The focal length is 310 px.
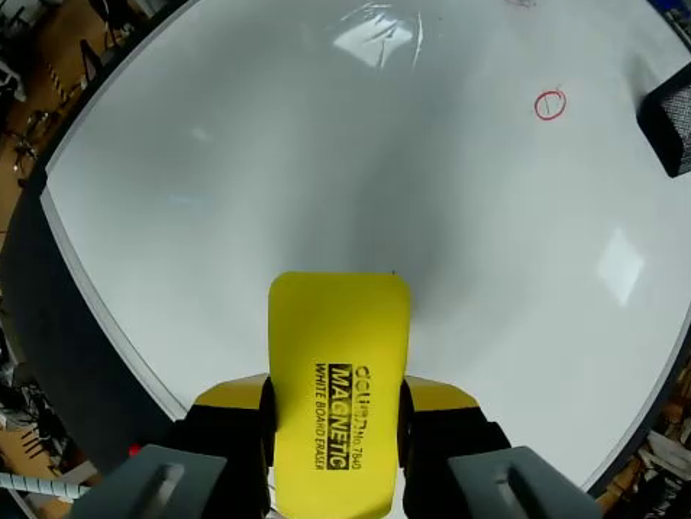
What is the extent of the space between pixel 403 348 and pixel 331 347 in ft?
0.077

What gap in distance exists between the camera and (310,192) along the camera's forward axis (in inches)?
6.77

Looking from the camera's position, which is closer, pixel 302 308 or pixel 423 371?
pixel 302 308

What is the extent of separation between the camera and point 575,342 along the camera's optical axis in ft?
0.520

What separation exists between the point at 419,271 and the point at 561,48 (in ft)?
0.796

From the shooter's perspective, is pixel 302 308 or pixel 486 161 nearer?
pixel 302 308

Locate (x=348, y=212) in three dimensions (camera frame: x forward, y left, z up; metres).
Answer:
(0.170, -0.002, 0.026)

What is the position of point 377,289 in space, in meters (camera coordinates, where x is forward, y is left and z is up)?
(0.098, -0.010, -0.010)

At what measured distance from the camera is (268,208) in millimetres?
173

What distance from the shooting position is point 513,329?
162 millimetres

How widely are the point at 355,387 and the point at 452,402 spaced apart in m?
0.031

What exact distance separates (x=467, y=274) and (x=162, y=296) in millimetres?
189

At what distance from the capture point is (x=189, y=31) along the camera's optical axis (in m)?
0.186

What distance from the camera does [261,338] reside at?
0.169 m

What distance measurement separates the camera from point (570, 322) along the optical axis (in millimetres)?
160

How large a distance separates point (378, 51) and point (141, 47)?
8.88 inches

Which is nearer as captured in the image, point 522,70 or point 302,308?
point 302,308

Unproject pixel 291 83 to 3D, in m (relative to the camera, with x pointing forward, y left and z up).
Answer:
(0.176, 0.035, 0.116)

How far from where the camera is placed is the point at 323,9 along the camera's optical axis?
0.179 metres

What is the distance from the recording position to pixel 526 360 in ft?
0.526

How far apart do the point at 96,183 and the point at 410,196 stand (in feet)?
0.791
